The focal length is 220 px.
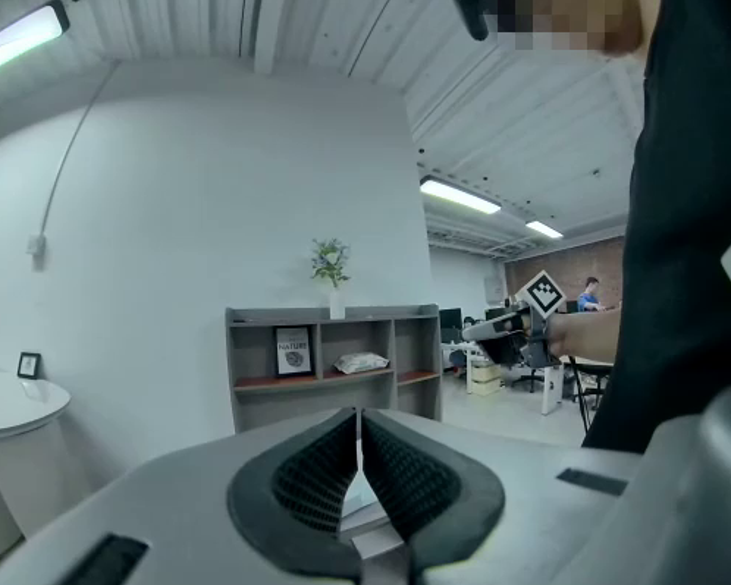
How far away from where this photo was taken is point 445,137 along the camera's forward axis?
1869mm

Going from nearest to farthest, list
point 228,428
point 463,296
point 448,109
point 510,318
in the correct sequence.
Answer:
point 510,318
point 228,428
point 448,109
point 463,296

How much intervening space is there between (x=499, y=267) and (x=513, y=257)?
0.419m

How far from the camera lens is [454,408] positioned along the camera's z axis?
99.51 inches

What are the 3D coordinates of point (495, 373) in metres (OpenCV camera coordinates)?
(1.994, 1.219, 3.001)

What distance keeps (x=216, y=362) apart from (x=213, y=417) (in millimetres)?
219

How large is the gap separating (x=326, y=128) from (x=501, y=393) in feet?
12.126

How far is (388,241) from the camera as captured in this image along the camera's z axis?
1107 mm

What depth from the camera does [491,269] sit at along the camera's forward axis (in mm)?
4877

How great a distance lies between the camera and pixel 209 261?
75.7 cm

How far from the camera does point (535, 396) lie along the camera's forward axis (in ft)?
8.161

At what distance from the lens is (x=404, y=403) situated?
3.351 feet

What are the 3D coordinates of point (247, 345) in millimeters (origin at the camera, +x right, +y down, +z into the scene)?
(-457, 203, 780)

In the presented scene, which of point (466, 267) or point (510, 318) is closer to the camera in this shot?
point (510, 318)

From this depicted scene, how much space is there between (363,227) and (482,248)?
4296mm

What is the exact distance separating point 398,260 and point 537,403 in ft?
9.298

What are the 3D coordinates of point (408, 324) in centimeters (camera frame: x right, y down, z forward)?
(21.6, 16.0, 108.4)

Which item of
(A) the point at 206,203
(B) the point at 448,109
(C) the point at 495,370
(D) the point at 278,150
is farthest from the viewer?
(C) the point at 495,370

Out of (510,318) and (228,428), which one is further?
(228,428)

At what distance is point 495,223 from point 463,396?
306.9cm

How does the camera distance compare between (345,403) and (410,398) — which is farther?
(410,398)

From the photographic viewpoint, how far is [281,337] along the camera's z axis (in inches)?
32.38

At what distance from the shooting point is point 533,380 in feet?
9.384
